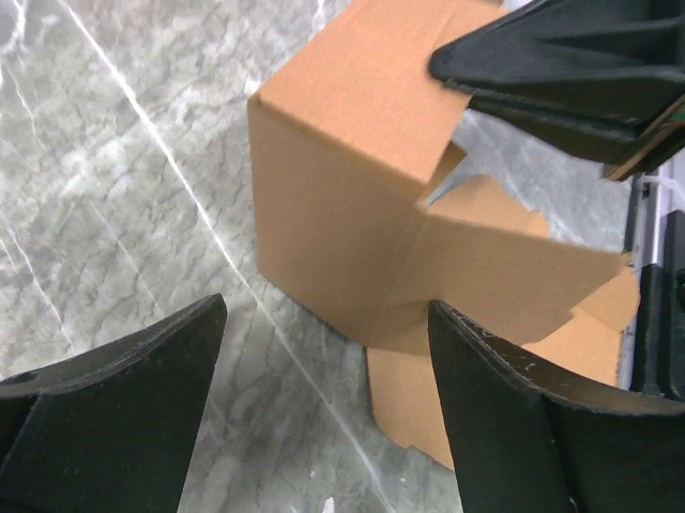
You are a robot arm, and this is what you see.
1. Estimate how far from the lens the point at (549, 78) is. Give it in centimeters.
It's roughly 13.9 cm from the lens.
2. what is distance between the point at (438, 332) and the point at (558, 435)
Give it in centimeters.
roughly 7.5 cm
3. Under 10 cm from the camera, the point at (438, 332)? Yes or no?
No.
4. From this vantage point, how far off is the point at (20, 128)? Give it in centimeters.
Maybe 18.9 cm.
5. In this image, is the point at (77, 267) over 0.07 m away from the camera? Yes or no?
Yes.
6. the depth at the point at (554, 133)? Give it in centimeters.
It's about 16.0 cm away.
